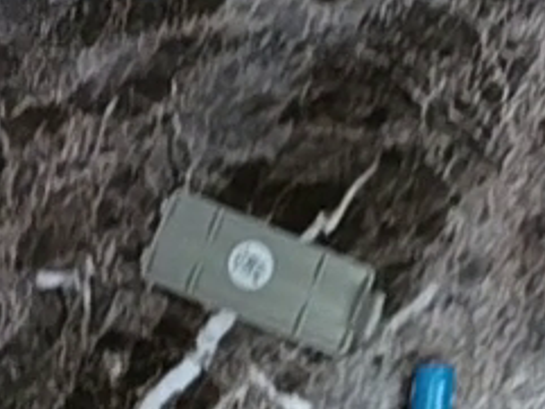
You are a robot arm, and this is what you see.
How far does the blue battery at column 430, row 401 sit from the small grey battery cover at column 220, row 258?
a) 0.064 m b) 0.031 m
a
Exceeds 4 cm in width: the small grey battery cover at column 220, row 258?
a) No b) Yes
a
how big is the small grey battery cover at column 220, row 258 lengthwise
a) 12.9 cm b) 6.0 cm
b
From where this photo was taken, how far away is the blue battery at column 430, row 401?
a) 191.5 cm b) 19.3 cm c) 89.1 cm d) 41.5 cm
b
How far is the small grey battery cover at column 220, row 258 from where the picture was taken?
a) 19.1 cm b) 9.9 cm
a
